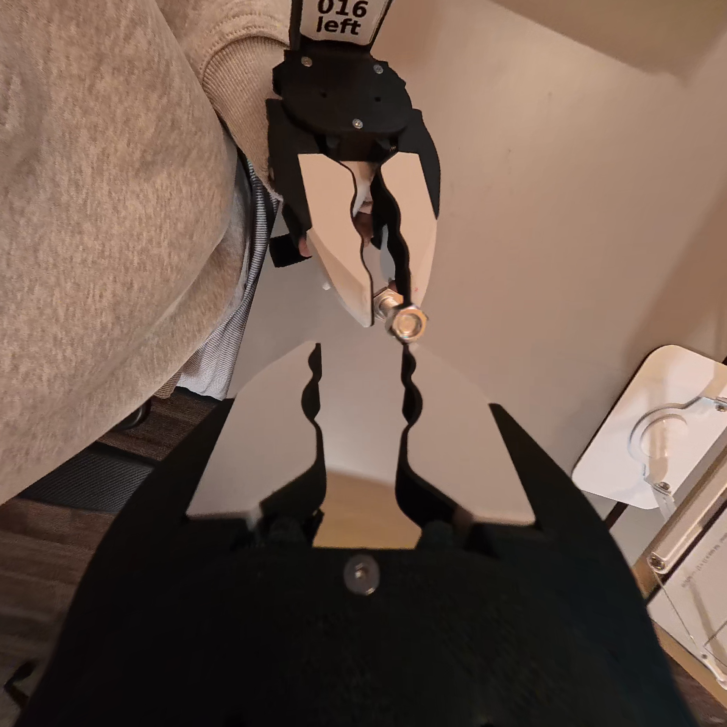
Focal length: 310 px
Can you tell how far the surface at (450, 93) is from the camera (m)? Looks like 0.295m.
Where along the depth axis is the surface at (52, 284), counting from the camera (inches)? Estimated at 6.6in.
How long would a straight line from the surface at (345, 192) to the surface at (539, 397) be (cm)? My estimate is 36.3cm.
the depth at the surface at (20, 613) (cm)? 141.2cm or so.
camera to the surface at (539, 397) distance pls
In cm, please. Somewhere near 39.9cm.
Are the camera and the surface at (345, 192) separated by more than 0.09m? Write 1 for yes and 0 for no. 1
